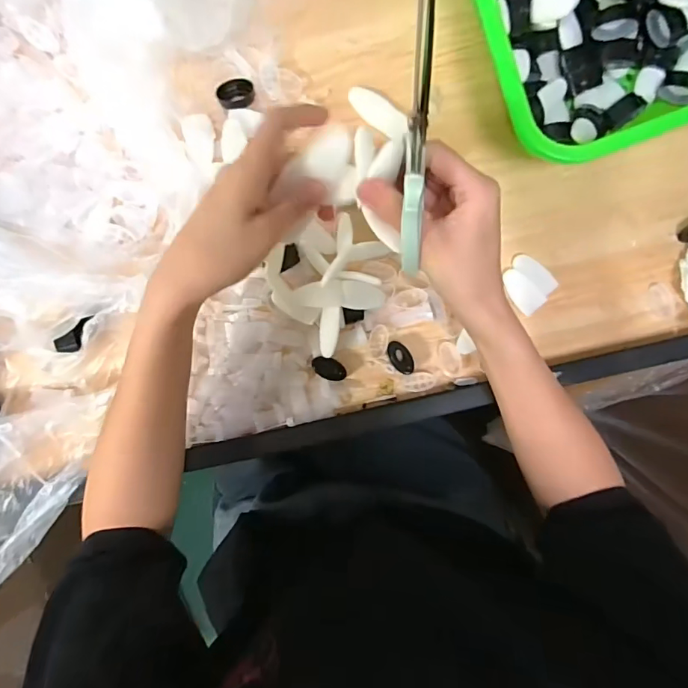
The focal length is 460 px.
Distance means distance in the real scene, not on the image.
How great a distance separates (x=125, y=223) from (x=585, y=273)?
43.0 cm

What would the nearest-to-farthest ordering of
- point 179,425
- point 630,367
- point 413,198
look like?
point 413,198, point 179,425, point 630,367

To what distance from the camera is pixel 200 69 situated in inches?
17.19

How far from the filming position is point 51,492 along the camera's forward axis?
38.7 centimetres

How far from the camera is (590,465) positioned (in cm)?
36.1

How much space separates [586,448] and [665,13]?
1.221 feet

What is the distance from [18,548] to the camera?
39.9 cm

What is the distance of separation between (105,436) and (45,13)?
0.39 meters

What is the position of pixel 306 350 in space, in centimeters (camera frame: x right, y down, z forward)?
(-3.6, 0.7, 42.9)

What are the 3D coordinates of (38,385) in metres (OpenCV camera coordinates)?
(-0.286, 0.039, 0.421)

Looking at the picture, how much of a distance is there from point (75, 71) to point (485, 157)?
0.38 m

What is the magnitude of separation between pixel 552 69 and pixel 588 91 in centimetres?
3.9

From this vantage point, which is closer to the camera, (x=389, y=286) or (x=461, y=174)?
(x=461, y=174)

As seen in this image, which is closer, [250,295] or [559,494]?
[559,494]

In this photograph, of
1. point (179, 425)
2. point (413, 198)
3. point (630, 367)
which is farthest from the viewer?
point (630, 367)

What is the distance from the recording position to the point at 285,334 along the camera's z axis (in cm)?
42.8

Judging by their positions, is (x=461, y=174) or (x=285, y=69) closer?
(x=461, y=174)

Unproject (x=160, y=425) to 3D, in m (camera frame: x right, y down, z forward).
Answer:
(-0.131, 0.058, 0.322)

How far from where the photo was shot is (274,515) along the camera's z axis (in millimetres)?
456

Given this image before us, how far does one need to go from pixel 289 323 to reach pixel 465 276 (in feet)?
0.58

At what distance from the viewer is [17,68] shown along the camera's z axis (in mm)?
405

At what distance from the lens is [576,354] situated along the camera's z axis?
0.44 meters

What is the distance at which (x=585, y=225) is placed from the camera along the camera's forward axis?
0.46m
